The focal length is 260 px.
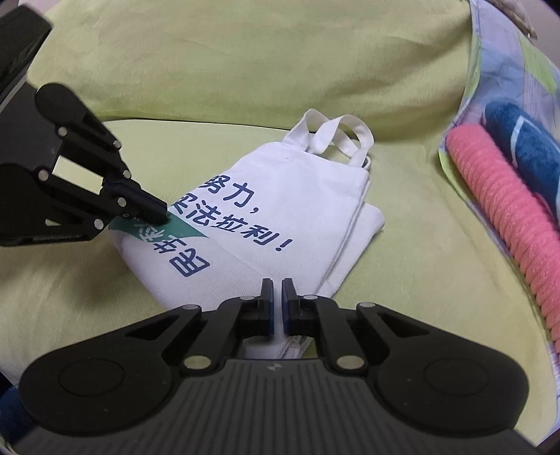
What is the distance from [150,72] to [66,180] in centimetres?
49.2

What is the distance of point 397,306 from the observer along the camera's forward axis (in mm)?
205

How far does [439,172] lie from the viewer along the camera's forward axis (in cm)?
45.3

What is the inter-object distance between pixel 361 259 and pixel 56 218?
0.246 m

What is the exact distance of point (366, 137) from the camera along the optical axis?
1.392ft

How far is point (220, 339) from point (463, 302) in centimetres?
25.8

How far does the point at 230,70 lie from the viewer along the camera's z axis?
0.458m

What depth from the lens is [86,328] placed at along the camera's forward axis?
0.503ft

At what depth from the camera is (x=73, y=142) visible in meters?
0.149

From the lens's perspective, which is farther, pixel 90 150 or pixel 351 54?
pixel 351 54

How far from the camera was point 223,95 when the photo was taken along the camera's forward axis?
49.2 centimetres

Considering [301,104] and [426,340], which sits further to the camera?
[301,104]

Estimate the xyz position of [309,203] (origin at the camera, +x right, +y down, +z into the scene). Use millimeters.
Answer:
(30, -21, 223)

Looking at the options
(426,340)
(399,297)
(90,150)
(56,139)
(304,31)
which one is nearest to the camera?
(426,340)

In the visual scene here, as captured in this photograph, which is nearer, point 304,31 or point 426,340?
point 426,340

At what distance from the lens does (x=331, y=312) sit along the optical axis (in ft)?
0.283

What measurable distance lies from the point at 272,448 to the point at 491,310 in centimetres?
29.3

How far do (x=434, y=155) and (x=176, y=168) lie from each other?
506 mm

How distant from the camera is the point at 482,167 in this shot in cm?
32.2

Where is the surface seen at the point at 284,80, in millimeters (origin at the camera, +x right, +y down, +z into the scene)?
(21, -287, 456)

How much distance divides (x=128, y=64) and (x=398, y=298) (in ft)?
2.272

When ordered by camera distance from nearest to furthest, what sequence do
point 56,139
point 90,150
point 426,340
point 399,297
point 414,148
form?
point 426,340, point 56,139, point 90,150, point 399,297, point 414,148

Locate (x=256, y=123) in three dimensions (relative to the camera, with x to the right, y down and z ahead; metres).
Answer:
(-0.035, -0.218, 0.518)
